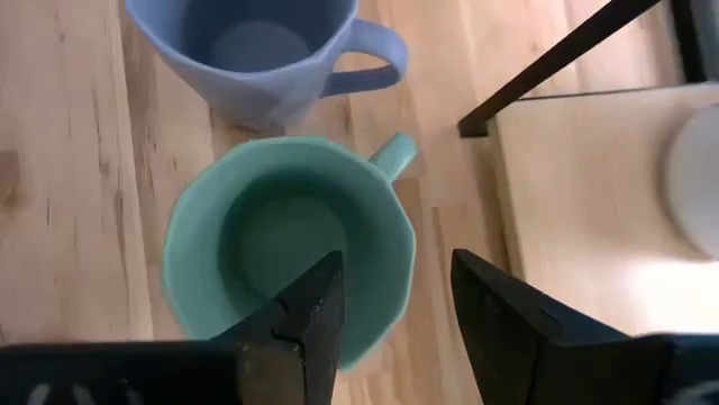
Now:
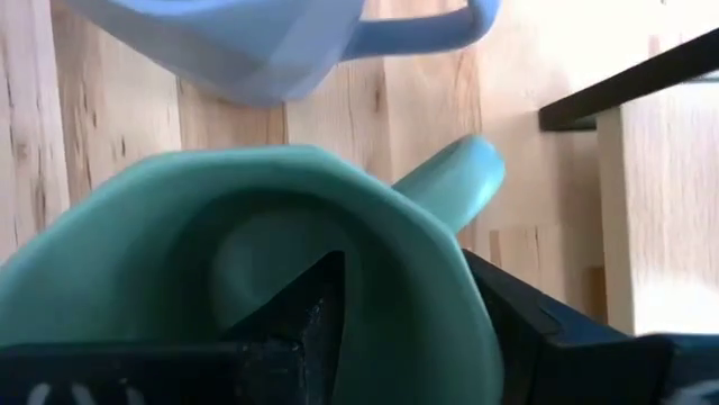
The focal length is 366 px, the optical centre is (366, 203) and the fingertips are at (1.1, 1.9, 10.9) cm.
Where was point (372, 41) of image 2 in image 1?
[339, 84]
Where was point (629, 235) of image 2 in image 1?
[513, 206]
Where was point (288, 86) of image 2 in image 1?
[288, 116]
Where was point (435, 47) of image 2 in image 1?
[376, 87]
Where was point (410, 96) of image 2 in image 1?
[368, 119]
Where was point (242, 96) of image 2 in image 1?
[258, 122]
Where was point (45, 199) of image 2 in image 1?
[122, 203]
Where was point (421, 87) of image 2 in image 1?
[376, 112]
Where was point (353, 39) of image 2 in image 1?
[326, 85]
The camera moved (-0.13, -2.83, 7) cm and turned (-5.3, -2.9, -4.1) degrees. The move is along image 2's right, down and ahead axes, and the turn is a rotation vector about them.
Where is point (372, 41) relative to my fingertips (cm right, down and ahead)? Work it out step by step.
Same point in image 1: (339, 84)
Lens distortion: small
With the camera's turn undone = (339, 84) rotated by (5.3, 2.9, 4.1) degrees = (367, 45)
Shift in x = 367 − 372 = -5 px, too small to triangulate
Estimated depth ≈ 12.5 cm
Right of the camera = (x − centre x) × depth / focal length = (372 − 366) × 12.5 / 366 = 0.2 cm
Down from the camera = (y − centre y) × depth / focal length = (41 − 203) × 12.5 / 366 = -5.5 cm
Offset = (right, down, depth) − fingertips = (0.2, -5.5, 12.5) − (1.1, 1.9, 10.9) = (-0.9, -7.4, 1.6) cm
Between the fingers? no
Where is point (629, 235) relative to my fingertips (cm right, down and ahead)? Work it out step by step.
Same point in image 1: (513, 206)
Lens distortion: small
With the camera's turn undone = (513, 206) rotated by (5.3, 2.9, 4.1) degrees = (536, 183)
Shift in x = 536 − 629 = -93 px
Pixels from centre = 536 − 366 = 170 px
Depth = (focal length × move right − pixels from centre × move ahead) / shift = (366 × (-0.13) − 170 × 7) / (-93) = (-47.58 − 1190) / (-93) = -1237.58 / (-93) = 13.3 cm
Right of the camera = (x − centre x) × depth / focal length = (629 − 366) × 13.3 / 366 = 9.6 cm
Down from the camera = (y − centre y) × depth / focal length = (235 − 203) × 13.3 / 366 = 1.2 cm
Offset = (right, down, depth) − fingertips = (9.6, 1.2, 13.3) − (1.1, 1.9, 10.9) = (8.5, -0.7, 2.4) cm
Between the fingers? no
